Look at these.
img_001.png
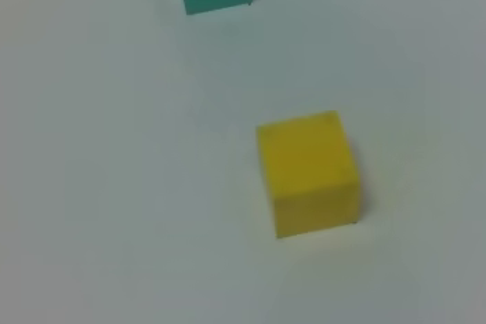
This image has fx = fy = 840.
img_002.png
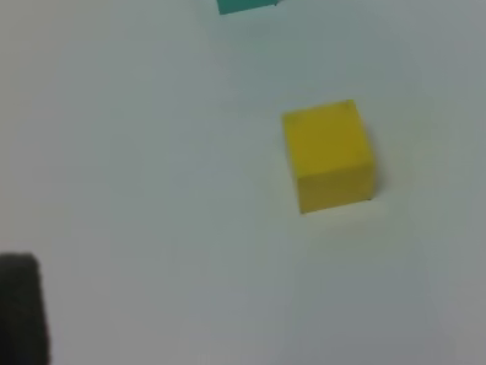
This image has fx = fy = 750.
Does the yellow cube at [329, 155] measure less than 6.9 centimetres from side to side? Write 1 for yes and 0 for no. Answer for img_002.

1

